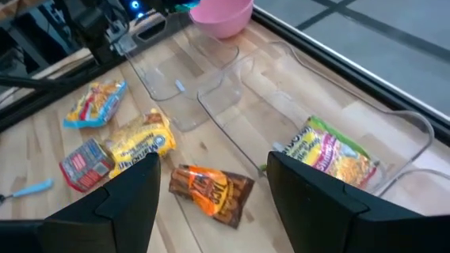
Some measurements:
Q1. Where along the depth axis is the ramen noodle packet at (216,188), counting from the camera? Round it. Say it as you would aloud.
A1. thirty-nine centimetres

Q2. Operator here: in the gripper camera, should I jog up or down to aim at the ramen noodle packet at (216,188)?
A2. down

